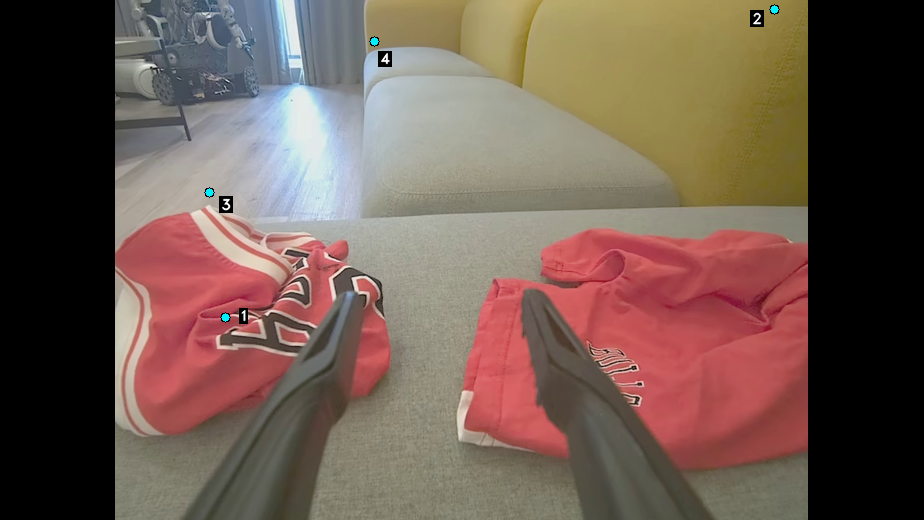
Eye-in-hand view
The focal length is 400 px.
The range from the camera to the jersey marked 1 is 0.216 metres.
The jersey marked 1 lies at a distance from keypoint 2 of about 0.833 metres.
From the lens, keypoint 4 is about 2.633 metres away.
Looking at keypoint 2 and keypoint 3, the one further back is keypoint 3.
